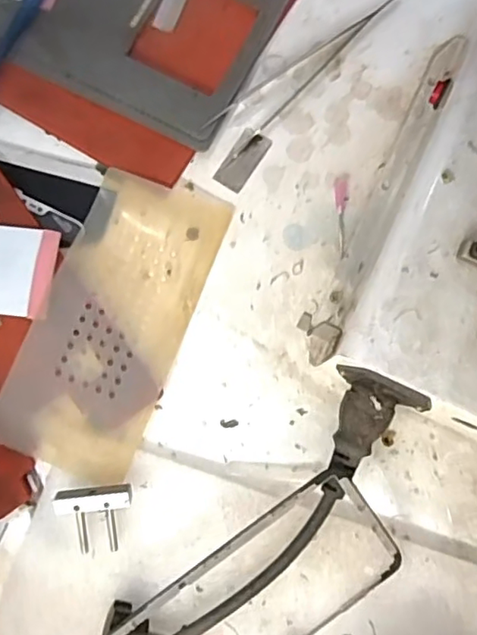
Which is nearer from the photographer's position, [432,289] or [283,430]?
[432,289]

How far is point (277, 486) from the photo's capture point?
0.317 metres

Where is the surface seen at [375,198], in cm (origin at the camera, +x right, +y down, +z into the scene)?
(8.1, -7.2, 34.4)

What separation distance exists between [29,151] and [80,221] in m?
0.056

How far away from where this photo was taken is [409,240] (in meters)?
0.257

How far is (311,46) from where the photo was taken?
1.178ft

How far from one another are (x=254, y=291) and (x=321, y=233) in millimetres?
52

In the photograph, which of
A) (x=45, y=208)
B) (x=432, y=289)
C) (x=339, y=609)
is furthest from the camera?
(x=45, y=208)

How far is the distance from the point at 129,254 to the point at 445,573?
0.785ft

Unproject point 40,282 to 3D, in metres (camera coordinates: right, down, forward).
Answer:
(-0.110, -0.021, 0.323)

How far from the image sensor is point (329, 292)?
0.335 metres

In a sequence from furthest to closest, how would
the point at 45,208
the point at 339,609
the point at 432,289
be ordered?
the point at 45,208 > the point at 339,609 > the point at 432,289

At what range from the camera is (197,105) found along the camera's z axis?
0.342m

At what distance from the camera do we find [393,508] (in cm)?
32.1

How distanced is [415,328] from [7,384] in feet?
0.700

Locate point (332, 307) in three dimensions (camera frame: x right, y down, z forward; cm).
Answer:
(5.3, -0.7, 33.2)

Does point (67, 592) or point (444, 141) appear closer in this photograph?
point (444, 141)

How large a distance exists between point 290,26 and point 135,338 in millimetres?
219

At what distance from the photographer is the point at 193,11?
35.1cm

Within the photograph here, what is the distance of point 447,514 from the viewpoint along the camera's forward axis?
1.051ft

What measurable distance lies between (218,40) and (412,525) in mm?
302

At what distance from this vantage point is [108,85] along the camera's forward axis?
1.125 feet

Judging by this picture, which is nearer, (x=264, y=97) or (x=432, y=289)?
(x=432, y=289)
